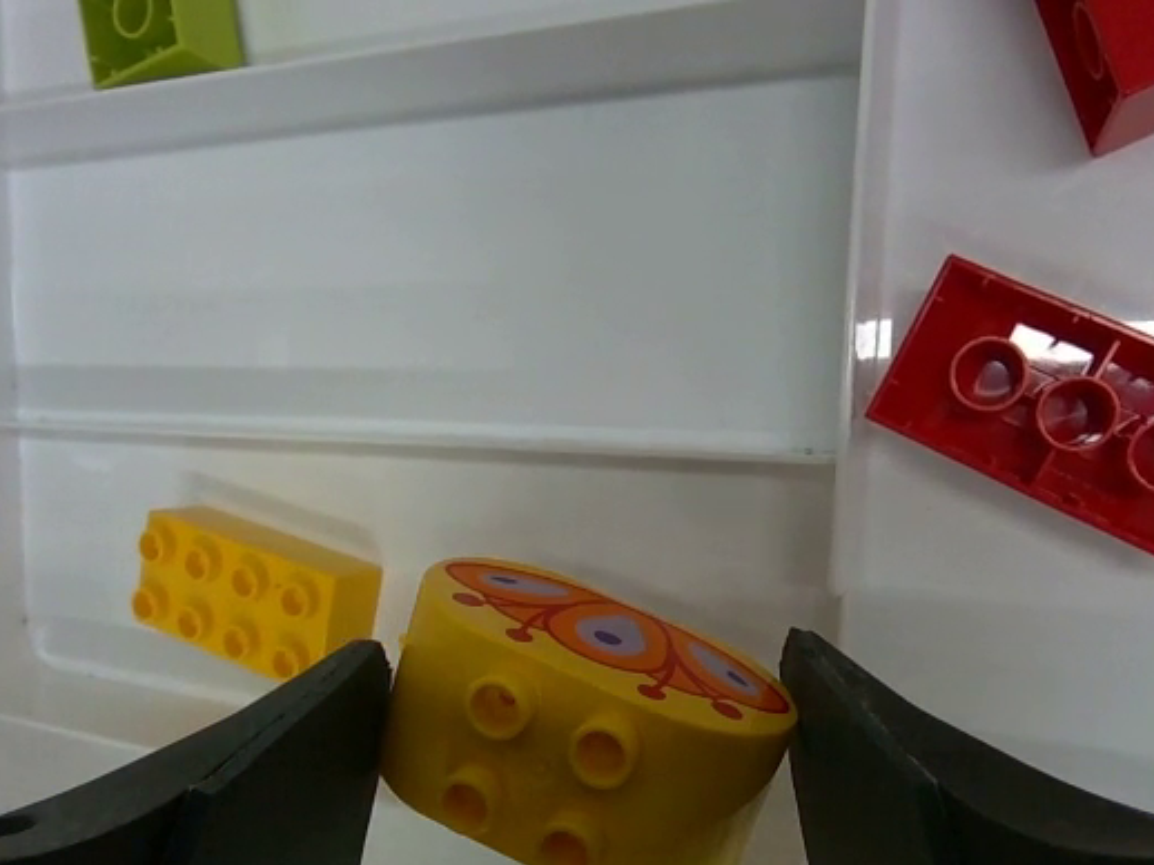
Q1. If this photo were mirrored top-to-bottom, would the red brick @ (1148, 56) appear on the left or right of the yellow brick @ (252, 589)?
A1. right

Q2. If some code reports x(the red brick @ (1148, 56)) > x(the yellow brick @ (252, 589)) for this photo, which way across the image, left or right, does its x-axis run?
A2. right

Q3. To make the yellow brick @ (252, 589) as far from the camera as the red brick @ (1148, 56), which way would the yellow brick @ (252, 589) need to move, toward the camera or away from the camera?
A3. toward the camera

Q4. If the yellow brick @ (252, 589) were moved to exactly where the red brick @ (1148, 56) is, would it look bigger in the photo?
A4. yes

